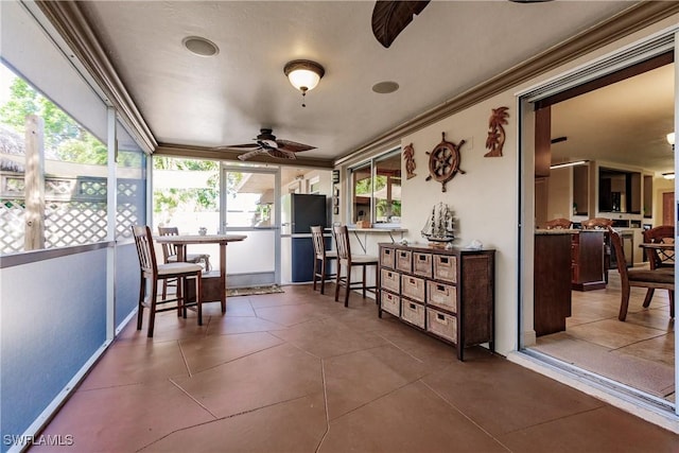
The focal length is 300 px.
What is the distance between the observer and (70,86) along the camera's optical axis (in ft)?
6.78

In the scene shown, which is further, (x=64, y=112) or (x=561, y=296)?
(x=561, y=296)

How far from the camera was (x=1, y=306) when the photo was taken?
1315 millimetres

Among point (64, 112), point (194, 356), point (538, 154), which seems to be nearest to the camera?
point (64, 112)

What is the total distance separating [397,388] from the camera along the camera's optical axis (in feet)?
6.38

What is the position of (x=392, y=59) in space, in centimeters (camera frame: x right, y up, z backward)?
(39, 125, -229)

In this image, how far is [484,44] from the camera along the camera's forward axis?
2.08m

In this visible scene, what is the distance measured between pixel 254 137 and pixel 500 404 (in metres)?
4.08

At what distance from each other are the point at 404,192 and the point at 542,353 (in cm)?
218

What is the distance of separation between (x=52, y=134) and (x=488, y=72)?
3.08 meters

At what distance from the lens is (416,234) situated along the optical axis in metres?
3.60

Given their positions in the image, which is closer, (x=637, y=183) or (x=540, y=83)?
(x=540, y=83)

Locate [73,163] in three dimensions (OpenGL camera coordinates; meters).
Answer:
(-1.89, 0.45, -2.17)

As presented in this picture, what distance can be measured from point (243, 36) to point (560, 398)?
3020 mm

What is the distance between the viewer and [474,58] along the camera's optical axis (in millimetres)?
2270

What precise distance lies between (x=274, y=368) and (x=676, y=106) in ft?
9.44

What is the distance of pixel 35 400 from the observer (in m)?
1.56

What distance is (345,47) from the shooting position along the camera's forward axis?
2115 millimetres

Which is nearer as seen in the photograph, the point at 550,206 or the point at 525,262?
the point at 525,262

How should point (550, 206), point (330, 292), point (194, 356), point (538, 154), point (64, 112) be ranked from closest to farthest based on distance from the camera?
1. point (64, 112)
2. point (194, 356)
3. point (538, 154)
4. point (330, 292)
5. point (550, 206)

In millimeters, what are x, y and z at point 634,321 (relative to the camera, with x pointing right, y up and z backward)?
(2978, -962, -3072)

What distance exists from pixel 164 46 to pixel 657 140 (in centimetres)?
688

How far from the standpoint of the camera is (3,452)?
1297mm
